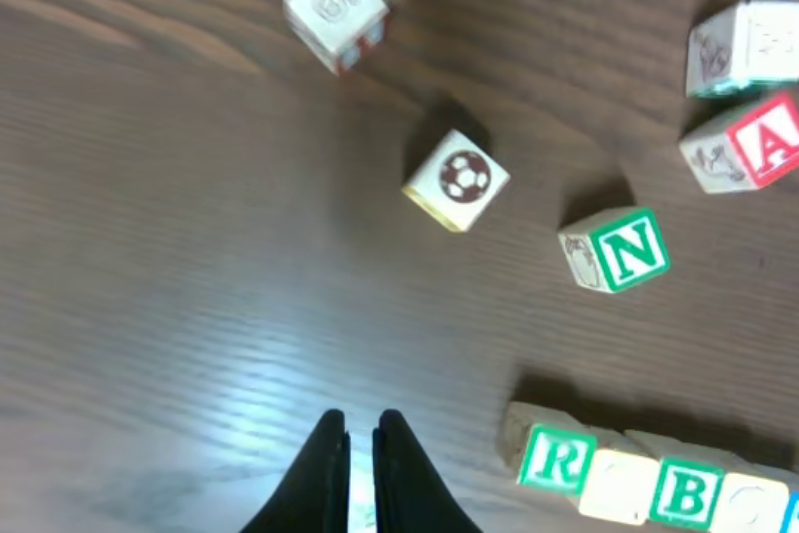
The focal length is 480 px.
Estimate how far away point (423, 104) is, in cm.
22.4
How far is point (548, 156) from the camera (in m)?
0.227
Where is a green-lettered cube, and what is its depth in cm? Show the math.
Location: (546, 443)
Opposite edges: (500, 438), (589, 460)
Span in the image = sqrt((589 - 500)^2 + (460 - 438)^2) = 92 px
True span ≈ 4.1 cm
Depth = focal length * true span / span in the image = 480 * 4.1 / 92 = 21.4 cm
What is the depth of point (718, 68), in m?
0.205
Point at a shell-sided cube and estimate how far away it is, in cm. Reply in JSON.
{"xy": [749, 42], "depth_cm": 19.5}
